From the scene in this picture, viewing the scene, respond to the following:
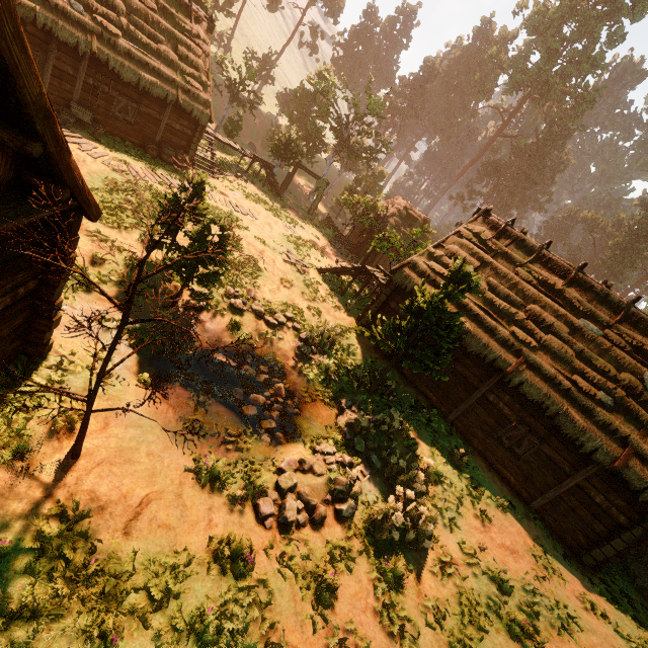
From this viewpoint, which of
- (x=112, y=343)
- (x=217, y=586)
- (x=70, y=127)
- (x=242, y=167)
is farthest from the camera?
(x=242, y=167)

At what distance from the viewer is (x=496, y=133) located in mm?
57906

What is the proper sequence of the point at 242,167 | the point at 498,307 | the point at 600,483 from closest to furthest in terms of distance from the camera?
the point at 600,483 → the point at 498,307 → the point at 242,167

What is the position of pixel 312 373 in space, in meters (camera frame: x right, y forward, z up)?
(-0.46, 12.92, -1.96)

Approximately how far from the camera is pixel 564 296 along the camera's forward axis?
13602 millimetres

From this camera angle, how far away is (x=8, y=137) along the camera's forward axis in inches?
145

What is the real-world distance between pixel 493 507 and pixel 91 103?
24.9 metres

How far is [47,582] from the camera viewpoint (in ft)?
15.3

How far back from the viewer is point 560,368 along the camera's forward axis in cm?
1199

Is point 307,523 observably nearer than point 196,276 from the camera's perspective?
Yes

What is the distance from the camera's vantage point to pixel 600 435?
420 inches

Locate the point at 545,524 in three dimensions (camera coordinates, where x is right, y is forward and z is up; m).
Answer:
(8.02, 11.74, -7.28)

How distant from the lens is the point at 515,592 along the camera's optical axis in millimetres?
8320

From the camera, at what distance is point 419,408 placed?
13.7 meters

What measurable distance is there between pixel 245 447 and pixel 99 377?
14.4ft

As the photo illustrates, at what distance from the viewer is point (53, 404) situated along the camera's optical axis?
20.8 feet

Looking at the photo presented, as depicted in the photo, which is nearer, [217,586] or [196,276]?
[217,586]

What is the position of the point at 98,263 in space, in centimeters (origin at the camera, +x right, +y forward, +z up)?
(-708, 1019, 189)

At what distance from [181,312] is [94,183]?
7268mm

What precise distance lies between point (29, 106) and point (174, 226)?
7.99 m

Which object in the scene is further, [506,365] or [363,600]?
[506,365]

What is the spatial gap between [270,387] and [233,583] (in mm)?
6359

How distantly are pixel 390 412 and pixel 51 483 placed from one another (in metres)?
10.2
